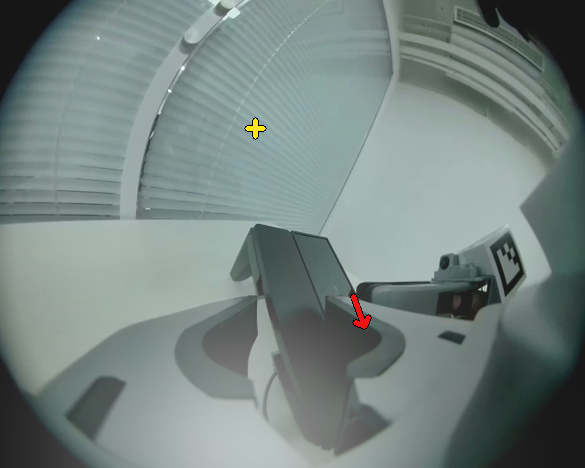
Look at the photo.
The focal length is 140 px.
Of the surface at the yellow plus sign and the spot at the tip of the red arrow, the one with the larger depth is the surface at the yellow plus sign.
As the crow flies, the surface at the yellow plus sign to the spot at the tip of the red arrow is 41.0 centimeters.
